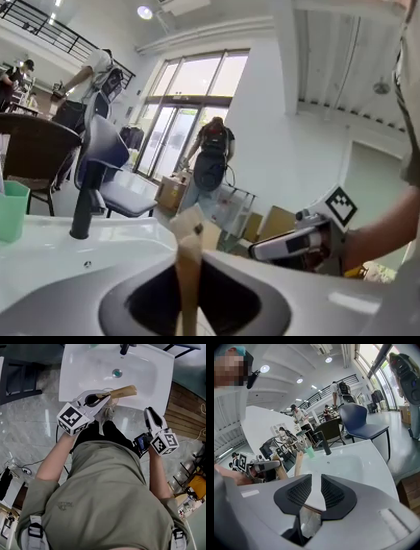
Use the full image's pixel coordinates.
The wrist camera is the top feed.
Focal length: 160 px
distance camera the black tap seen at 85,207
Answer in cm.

25.4 cm

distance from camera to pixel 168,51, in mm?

4604 mm

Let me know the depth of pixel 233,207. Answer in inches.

93.5 in

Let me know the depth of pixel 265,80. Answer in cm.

306.9 cm

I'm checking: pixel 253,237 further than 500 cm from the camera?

no

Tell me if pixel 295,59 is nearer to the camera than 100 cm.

no

